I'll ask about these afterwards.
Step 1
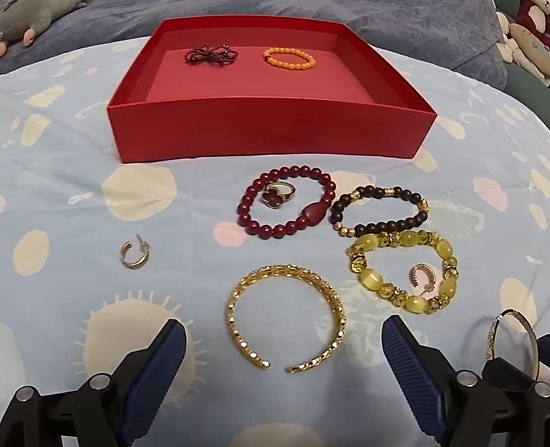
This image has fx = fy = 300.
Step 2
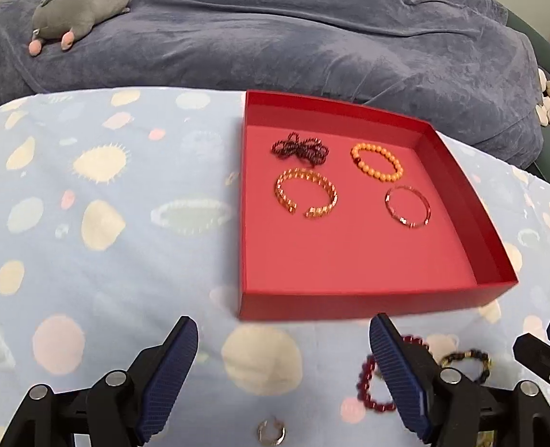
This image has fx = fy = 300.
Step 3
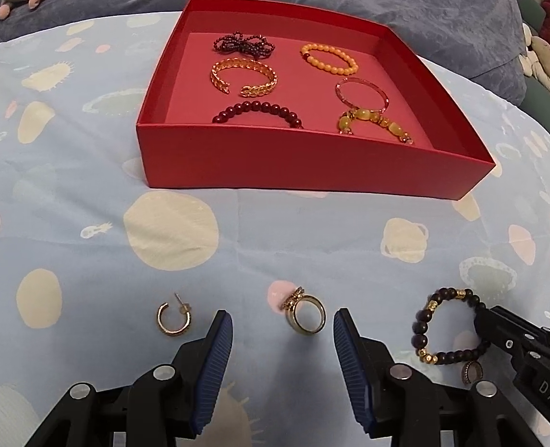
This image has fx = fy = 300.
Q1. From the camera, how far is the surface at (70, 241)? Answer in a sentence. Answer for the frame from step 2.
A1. From where the picture was taken, the surface at (70, 241) is about 20.6 centimetres away.

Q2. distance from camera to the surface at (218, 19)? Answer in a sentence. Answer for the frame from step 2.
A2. The surface at (218, 19) is at a depth of 80.2 centimetres.

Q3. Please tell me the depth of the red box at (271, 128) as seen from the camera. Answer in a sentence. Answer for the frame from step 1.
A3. Along the camera's viewing axis, the red box at (271, 128) is 19.5 centimetres out.

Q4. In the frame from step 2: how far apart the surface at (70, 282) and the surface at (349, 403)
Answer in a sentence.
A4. Going straight from the surface at (70, 282) to the surface at (349, 403) covers 22.2 centimetres.

